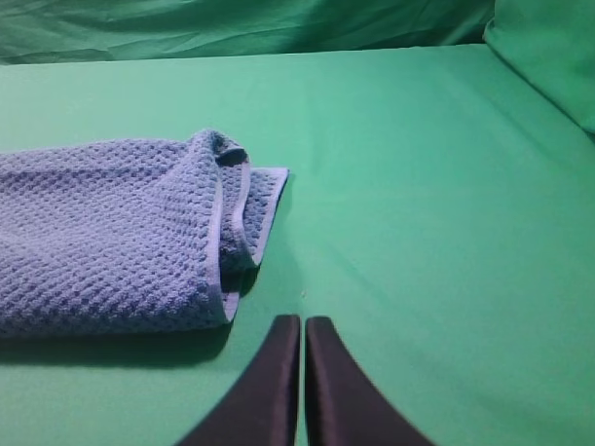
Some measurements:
What's the range from the camera to the point at 591,392 in inches? Format: JSON
Answer:
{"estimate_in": 10.8}
Which is the more distant of the point at 167,64 and the point at 236,353? Format: JSON
Answer:
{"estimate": "point at 167,64"}
For this image, determine the depth of the point at 141,10. [inches] Format: JSON
Answer:
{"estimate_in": 30.7}
Guess how far the point at 57,143 is from the lens. [inches] Format: JSON
Answer:
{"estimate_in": 21.0}
How far off is the point at 546,235 from whoever took this picture in inches? Format: JSON
Answer:
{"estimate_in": 14.7}
Find the depth of the point at 35,331. [inches] Format: JSON
Answer:
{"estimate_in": 11.6}
Please compute the straight-line distance between the point at 141,10 and the point at 591,392. [inches] Format: JSON
Answer:
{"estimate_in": 27.7}
